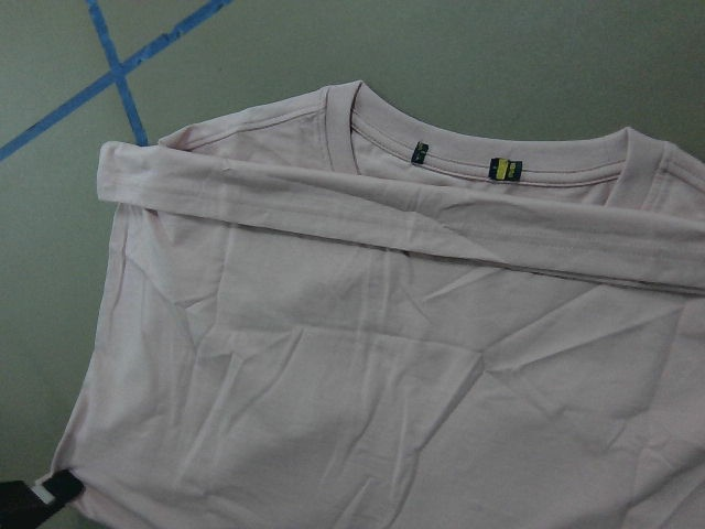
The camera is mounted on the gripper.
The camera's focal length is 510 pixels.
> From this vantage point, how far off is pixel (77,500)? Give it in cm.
About 40 centimetres.
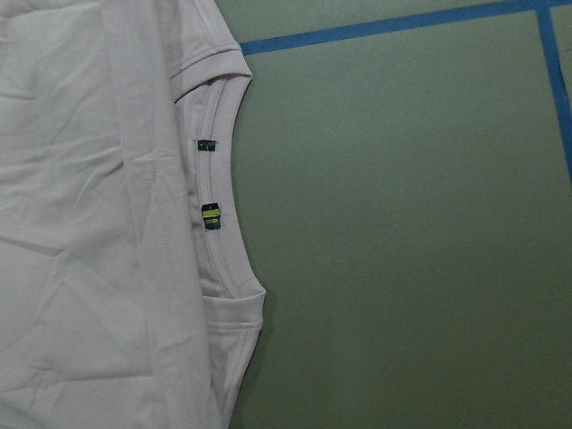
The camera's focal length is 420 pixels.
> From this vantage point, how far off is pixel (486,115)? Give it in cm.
About 29 centimetres.
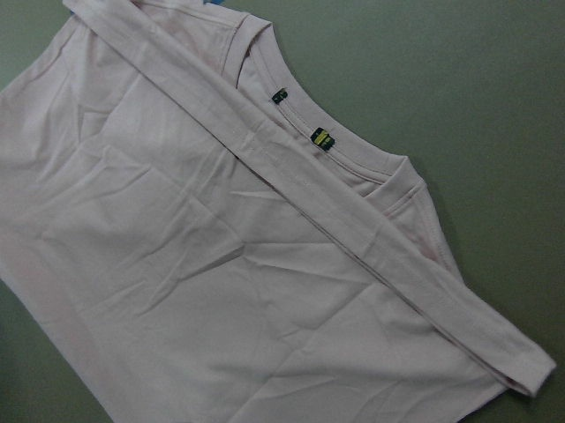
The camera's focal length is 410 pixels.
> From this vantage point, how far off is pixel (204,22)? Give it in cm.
About 34 centimetres.
